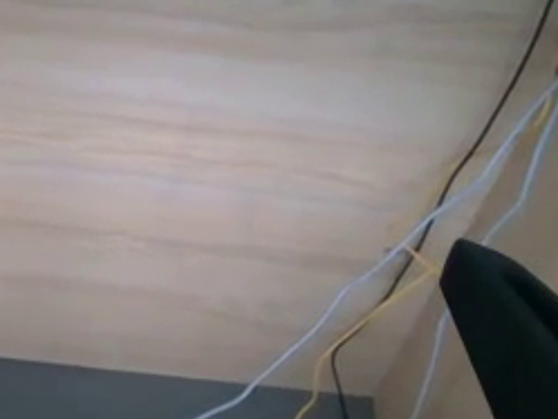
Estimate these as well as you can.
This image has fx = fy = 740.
> Find the depth of point (19, 384).
A) 0.243m B) 1.154m C) 0.529m
B) 1.154m
> I wonder if point (3, 350) is further away from the camera than point (317, 131).
A) Yes B) No
A) Yes
> which one is more distant point (59, 198) or point (350, 373)
A) point (350, 373) B) point (59, 198)
A) point (350, 373)
> Range to point (153, 240)?
A) 0.753m B) 1.060m
B) 1.060m
> Estimate the distance that separates point (59, 198) and point (350, 373).
A) 2.212m B) 0.575m C) 1.128m
B) 0.575m
> I need to know: is point (447, 388) over 0.63m from the camera?
A) Yes B) No
A) Yes
